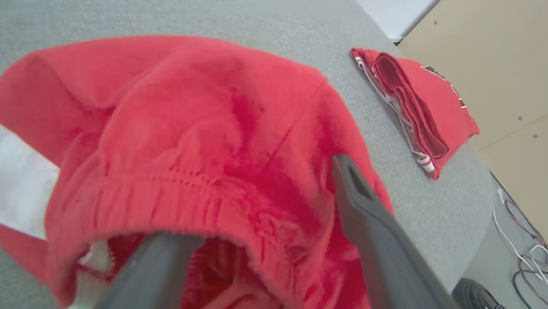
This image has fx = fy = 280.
Q1. closest to cam between the spot at (430, 164) and the spot at (317, 33)?
A1. the spot at (430, 164)

Q2. Which is closest to the camera between the spot at (391, 144) and the spot at (541, 143)?
A2. the spot at (391, 144)

Q3. Please compare the spot at (397, 75) and the spot at (451, 72) and say which is nearer to the camera.
A3. the spot at (397, 75)

Q4. From this vantage point, how far off is the spot at (475, 243) (cm)? Round it. Spell it out.
A4. thirty-one centimetres

